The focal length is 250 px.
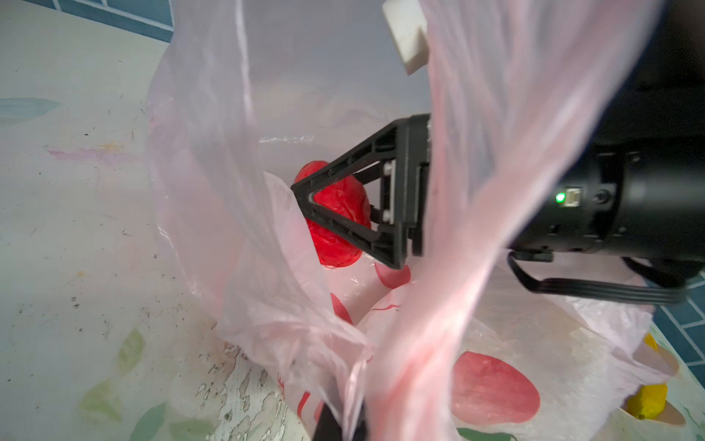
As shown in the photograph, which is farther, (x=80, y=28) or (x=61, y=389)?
(x=80, y=28)

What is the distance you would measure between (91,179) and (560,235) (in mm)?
389

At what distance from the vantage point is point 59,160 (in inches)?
10.11

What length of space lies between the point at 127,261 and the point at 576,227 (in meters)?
0.323

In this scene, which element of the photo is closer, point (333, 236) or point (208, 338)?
point (333, 236)

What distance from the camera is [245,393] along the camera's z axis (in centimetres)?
21.2

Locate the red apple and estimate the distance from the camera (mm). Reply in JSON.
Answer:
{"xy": [340, 202], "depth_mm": 158}

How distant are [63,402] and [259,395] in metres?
0.133

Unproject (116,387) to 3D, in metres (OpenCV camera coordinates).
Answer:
(-0.171, 0.103, 0.186)

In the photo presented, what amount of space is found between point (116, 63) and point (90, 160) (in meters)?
0.184

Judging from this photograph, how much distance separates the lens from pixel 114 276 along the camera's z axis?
22.2 centimetres

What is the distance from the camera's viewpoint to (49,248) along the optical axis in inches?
8.49

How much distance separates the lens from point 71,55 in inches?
13.11

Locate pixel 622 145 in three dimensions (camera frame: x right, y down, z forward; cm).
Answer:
(9.9, -3.1, 8.7)

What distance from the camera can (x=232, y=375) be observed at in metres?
0.215

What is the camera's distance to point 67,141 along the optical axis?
0.271m

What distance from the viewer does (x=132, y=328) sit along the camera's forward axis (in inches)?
8.15

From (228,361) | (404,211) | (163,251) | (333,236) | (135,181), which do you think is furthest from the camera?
(135,181)
